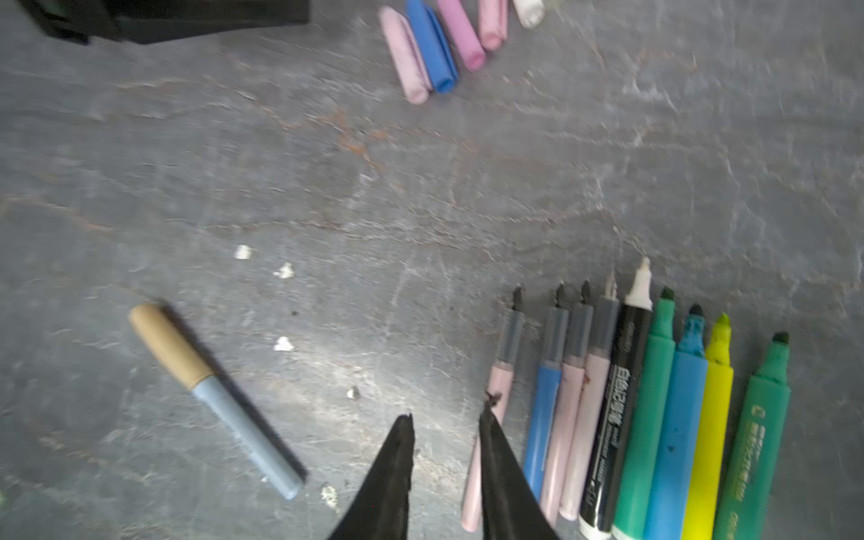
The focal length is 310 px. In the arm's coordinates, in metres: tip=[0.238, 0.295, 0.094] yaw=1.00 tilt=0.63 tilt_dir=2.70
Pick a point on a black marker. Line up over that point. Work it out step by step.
Black marker: pixel (634, 319)
Spot straight below the gripper: (452, 377)
Offset right in the image ≈ 0.098 m
Offset up in the image ≈ 0.030 m
Image right, in the arm's axes = (cos(yaw), sin(yaw)) = (cos(1.00), sin(1.00)) = (0.540, 0.841)
Image up, in the arm's axes = (-sin(yaw), cos(yaw)) = (-0.841, 0.540)
Move = offset right * image right + offset up * image up = 0.098 * (0.540, 0.841) + 0.030 * (-0.841, 0.540) = (0.028, 0.099) m
Target = tip + move = (0.238, 0.295) + (0.028, 0.099) = (0.266, 0.394) m
Distance to move = sqrt(0.028^2 + 0.099^2) = 0.103 m
Lined up before moving (within 0.02 m)? 0.103 >= 0.02, so no
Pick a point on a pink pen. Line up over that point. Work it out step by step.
Pink pen: pixel (511, 332)
Spot straight below the gripper: (452, 377)
Offset right in the image ≈ 0.035 m
Offset up in the image ≈ 0.024 m
Image right, in the arm's axes = (cos(yaw), sin(yaw)) = (cos(1.00), sin(1.00)) = (0.540, 0.841)
Image up, in the arm's axes = (-sin(yaw), cos(yaw)) = (-0.841, 0.540)
Move = offset right * image right + offset up * image up = 0.035 * (0.540, 0.841) + 0.024 * (-0.841, 0.540) = (-0.001, 0.042) m
Target = tip + move = (0.238, 0.295) + (-0.001, 0.042) = (0.237, 0.337) m
Distance to move = sqrt((-0.001)^2 + 0.042^2) = 0.042 m
Lined up before moving (within 0.02 m)? 0.042 >= 0.02, so no
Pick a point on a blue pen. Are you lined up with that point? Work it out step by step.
Blue pen: pixel (670, 484)
Spot straight below the gripper: (452, 377)
Offset right in the image ≈ 0.108 m
Offset up in the image ≈ -0.046 m
Image right, in the arm's axes = (cos(yaw), sin(yaw)) = (cos(1.00), sin(1.00)) = (0.540, 0.841)
Image up, in the arm's axes = (-sin(yaw), cos(yaw)) = (-0.841, 0.540)
Move = offset right * image right + offset up * image up = 0.108 * (0.540, 0.841) + (-0.046) * (-0.841, 0.540) = (0.097, 0.066) m
Target = tip + move = (0.238, 0.295) + (0.097, 0.066) = (0.335, 0.361) m
Distance to move = sqrt(0.097^2 + 0.066^2) = 0.117 m
Lined up (within 0.02 m)? 0.117 >= 0.02, so no
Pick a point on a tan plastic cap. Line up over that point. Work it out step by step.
Tan plastic cap: pixel (157, 332)
Spot straight below the gripper: (452, 377)
Offset right in the image ≈ -0.170 m
Offset up in the image ≈ 0.025 m
Image right, in the arm's axes = (cos(yaw), sin(yaw)) = (cos(1.00), sin(1.00)) = (0.540, 0.841)
Image up, in the arm's axes = (-sin(yaw), cos(yaw)) = (-0.841, 0.540)
Move = offset right * image right + offset up * image up = -0.170 * (0.540, 0.841) + 0.025 * (-0.841, 0.540) = (-0.113, -0.129) m
Target = tip + move = (0.238, 0.295) + (-0.113, -0.129) = (0.125, 0.166) m
Distance to move = sqrt((-0.113)^2 + (-0.129)^2) = 0.171 m
Lined up before moving (within 0.02 m)? 0.171 >= 0.02, so no
